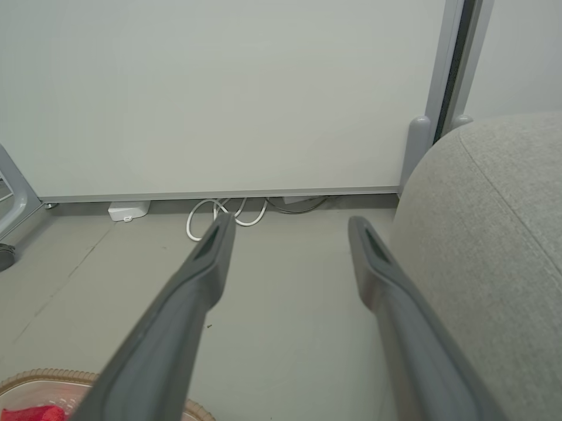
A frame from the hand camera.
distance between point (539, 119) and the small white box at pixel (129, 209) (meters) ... 0.834
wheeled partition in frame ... yep
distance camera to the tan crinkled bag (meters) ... no tan crinkled bag in view
